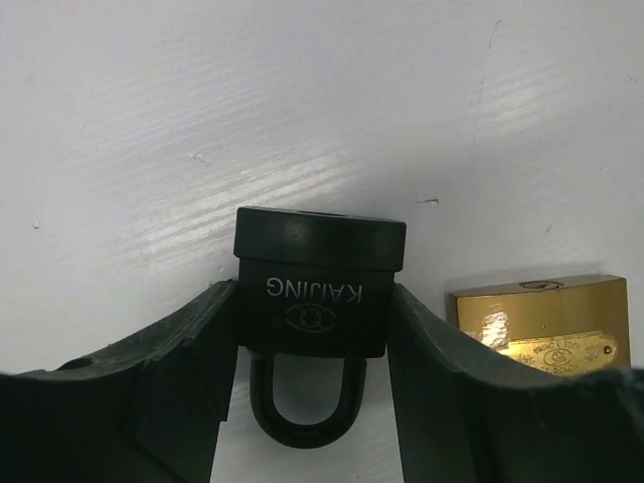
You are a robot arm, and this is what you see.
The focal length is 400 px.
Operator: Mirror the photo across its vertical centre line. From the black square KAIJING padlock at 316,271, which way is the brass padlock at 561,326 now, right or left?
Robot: Left
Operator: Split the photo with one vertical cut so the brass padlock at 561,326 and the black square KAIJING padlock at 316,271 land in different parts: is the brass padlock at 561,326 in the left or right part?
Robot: Right
